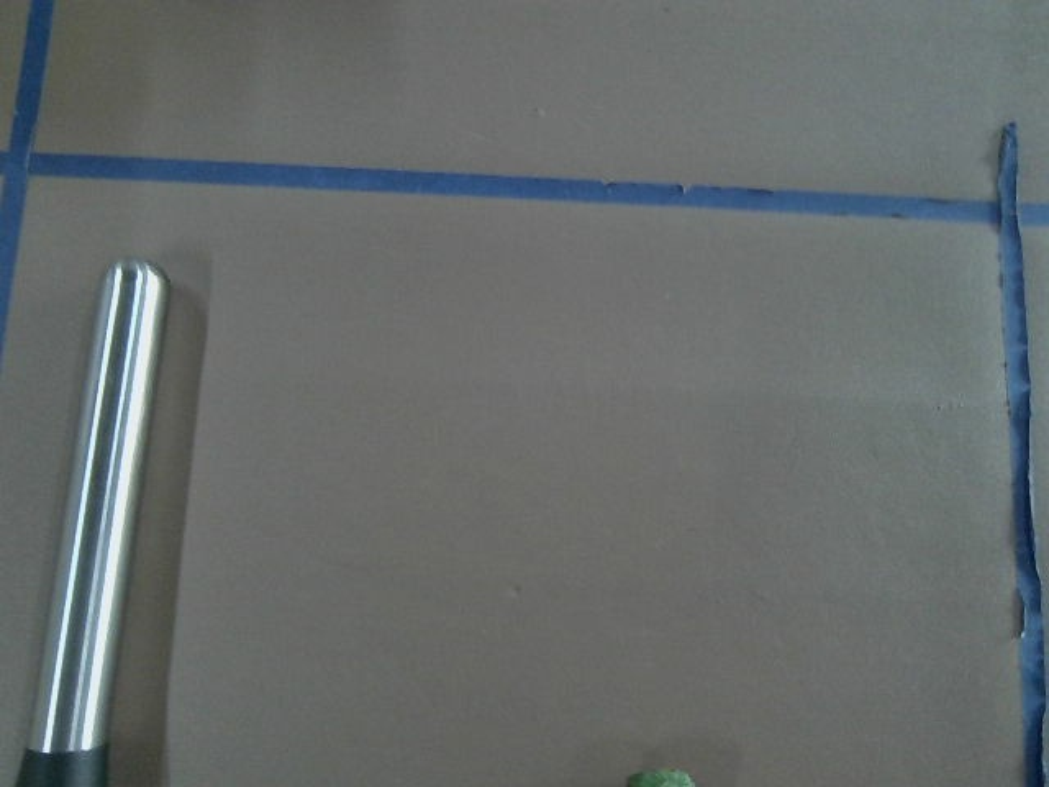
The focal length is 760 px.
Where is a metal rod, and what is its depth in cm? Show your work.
Position in the image: (71, 720)
Edge pixels: (66, 751), (142, 260)
Size in pixels = sqrt((142 - 66)^2 + (751 - 260)^2) = 497 px
True size ≈ 17.1 cm
Depth = focal length * true size / size in pixels = 760 * 17.1 / 497 = 26.1 cm
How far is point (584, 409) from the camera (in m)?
0.29
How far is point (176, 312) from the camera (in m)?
0.29
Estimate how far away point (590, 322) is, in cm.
29.9
